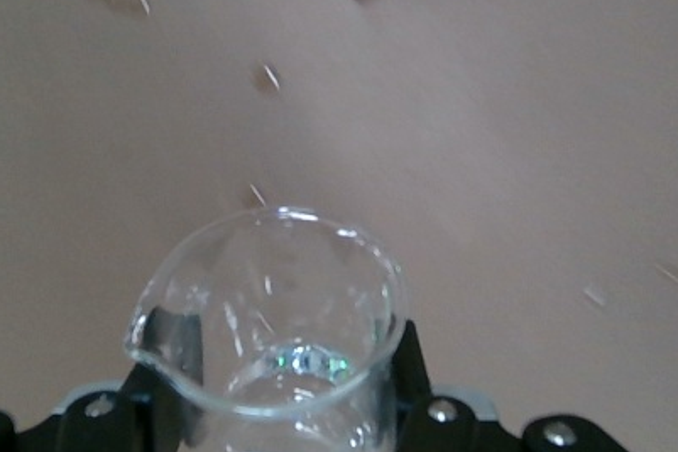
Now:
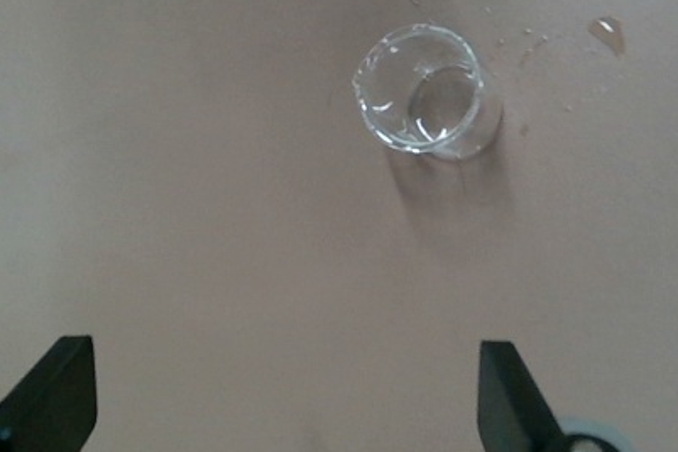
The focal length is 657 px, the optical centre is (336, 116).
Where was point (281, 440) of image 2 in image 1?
out of view
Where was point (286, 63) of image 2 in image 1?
out of view
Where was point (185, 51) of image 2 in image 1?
out of view
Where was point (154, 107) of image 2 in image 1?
out of view
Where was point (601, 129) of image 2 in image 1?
out of view
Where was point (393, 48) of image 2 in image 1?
out of view
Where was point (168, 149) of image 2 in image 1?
out of view
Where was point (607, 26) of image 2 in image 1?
out of view
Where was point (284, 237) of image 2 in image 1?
out of view
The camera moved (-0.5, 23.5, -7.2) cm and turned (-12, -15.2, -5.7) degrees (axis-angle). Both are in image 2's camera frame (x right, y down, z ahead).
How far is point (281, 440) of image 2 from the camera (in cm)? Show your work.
Same point in image 1: out of view, so can't triangulate
Estimated depth ≈ 31.3 cm
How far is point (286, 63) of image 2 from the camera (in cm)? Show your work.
Same point in image 1: out of view, so can't triangulate
Estimated depth ≈ 33.7 cm
